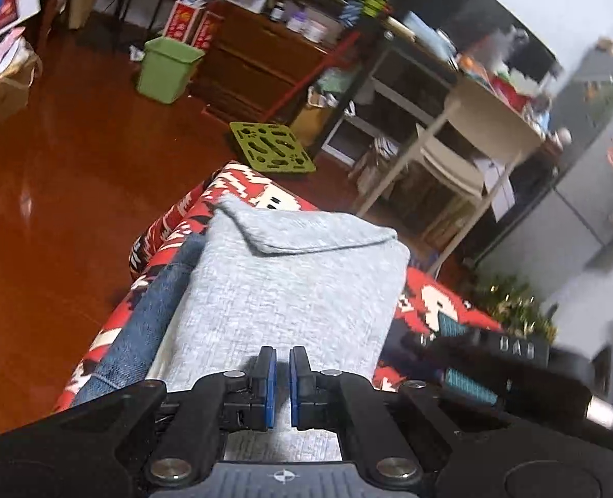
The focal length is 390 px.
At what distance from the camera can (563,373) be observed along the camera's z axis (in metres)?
0.16

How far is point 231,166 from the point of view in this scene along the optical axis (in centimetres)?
45.8

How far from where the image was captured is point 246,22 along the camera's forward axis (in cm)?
140.9

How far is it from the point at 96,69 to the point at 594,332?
262.9 cm

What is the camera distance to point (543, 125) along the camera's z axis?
1.40 meters

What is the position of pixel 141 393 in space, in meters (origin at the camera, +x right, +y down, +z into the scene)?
(-0.040, 0.035, 0.082)

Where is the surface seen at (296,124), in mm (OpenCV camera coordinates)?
(-41, -544, 1623)

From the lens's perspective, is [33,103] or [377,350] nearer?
[377,350]

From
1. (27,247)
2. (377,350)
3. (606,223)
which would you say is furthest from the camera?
(606,223)

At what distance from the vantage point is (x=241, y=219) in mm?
225

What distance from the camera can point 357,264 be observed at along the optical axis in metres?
0.25

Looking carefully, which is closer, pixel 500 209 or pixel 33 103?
pixel 33 103

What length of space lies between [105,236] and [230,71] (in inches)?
39.89

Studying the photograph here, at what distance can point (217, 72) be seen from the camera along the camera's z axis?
1564 millimetres

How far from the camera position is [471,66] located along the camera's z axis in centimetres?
137.0

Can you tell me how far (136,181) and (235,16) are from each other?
0.88 m

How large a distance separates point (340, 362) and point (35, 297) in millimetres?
783

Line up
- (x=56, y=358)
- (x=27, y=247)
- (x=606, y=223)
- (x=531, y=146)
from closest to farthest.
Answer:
1. (x=56, y=358)
2. (x=27, y=247)
3. (x=531, y=146)
4. (x=606, y=223)

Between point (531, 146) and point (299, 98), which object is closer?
point (531, 146)

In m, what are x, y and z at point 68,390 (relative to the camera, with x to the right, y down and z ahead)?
(-0.149, 0.087, 0.195)

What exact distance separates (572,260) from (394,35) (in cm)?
134.9

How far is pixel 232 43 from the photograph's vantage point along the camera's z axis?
1.48m

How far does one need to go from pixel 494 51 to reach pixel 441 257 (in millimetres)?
917
